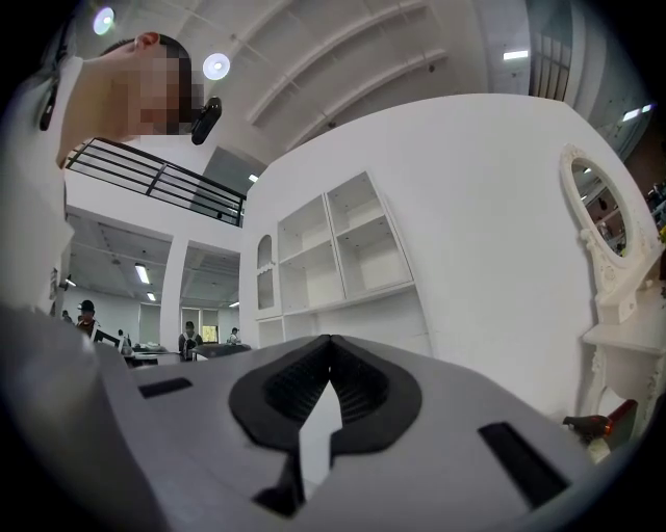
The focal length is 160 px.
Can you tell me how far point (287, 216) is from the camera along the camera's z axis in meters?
1.032

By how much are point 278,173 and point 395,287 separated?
220.3 cm

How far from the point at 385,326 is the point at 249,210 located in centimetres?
255.0

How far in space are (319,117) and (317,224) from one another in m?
4.554

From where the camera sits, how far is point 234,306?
19.035ft

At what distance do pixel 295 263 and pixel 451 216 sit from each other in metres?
0.934

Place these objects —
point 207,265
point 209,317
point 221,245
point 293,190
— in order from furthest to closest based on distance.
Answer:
point 209,317, point 207,265, point 221,245, point 293,190

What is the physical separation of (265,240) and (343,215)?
0.588 m

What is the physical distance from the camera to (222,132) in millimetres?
2641

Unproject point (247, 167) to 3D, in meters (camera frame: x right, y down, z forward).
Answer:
(-2.284, -2.479, 3.521)

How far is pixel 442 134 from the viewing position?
2.440 ft

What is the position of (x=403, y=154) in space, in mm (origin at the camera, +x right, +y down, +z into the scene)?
(477, -721, 890)

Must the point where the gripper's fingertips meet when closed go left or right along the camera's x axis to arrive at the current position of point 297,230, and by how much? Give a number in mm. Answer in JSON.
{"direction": "left", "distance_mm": 271}

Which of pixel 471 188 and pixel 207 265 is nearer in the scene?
pixel 471 188

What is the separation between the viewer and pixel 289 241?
111.1 centimetres

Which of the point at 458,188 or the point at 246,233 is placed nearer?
the point at 458,188

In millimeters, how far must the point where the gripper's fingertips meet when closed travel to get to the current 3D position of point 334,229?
715

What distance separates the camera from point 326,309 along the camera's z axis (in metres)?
0.808

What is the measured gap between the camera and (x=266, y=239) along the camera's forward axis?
108.5cm

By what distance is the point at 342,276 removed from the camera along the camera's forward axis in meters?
0.699

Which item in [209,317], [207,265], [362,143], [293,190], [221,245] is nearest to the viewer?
[362,143]

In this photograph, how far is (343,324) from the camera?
3.051 ft

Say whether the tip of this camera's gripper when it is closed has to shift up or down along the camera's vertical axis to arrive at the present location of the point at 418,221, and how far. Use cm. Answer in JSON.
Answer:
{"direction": "up", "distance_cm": 25.9}

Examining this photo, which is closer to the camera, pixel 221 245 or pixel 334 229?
pixel 334 229

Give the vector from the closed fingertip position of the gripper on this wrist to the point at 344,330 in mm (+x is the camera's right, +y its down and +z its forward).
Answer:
(82, 383, 810)

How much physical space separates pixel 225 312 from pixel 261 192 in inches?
250.79

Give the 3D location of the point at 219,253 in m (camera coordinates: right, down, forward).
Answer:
(-1.743, -0.114, 2.095)
